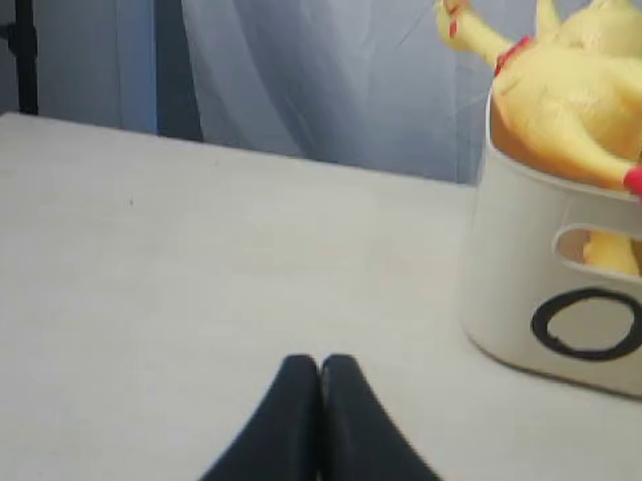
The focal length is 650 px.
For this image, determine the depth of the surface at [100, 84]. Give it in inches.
37.9
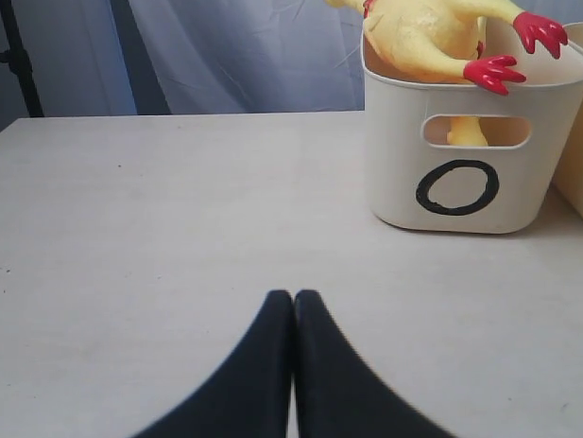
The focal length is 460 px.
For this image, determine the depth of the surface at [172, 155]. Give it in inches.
22.4
